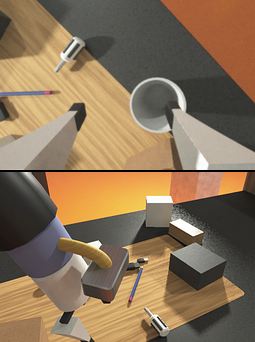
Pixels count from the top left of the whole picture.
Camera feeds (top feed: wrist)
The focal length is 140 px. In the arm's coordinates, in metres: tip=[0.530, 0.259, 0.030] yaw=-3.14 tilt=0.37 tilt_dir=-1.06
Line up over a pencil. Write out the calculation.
Pencil: pixel (26, 93)
Spot straight below the gripper: (143, 89)
Gap right in the image ≈ -0.254 m
Gap up in the image ≈ -0.013 m
Image right, in the arm's axes = (cos(yaw), sin(yaw)) = (cos(-3.14), sin(-3.14)) = (-1.000, -0.002)
Image up, in the arm's axes = (-sin(yaw), cos(yaw)) = (0.002, -1.000)
Move = gap right × image right + gap up × image up = -0.254 × (-1.000, -0.002) + (-0.013) × (0.002, -1.000) = (0.254, 0.014) m
Target = tip + move = (0.530, 0.259) + (0.254, 0.014) = (0.784, 0.273) m
Length of the move = √(0.254² + 0.014²) = 0.254 m
Already lined up (within 0.02 m)? 0.254 ≥ 0.02, so no
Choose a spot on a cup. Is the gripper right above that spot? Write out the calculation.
Cup: pixel (154, 103)
Spot straight below the gripper: (143, 89)
Gap right in the image ≈ 0.016 m
Gap up in the image ≈ -0.029 m
Image right, in the arm's axes = (cos(yaw), sin(yaw)) = (cos(-3.14), sin(-3.14)) = (-1.000, -0.002)
Image up, in the arm's axes = (-sin(yaw), cos(yaw)) = (0.002, -1.000)
Move = gap right × image right + gap up × image up = 0.016 × (-1.000, -0.002) + (-0.029) × (0.002, -1.000) = (-0.016, 0.029) m
Target = tip + move = (0.530, 0.259) + (-0.016, 0.029) = (0.514, 0.288) m
Length of the move = √((-0.016)² + 0.029²) = 0.033 m
Lined up (within 0.02 m)? 0.033 ≥ 0.02, so no
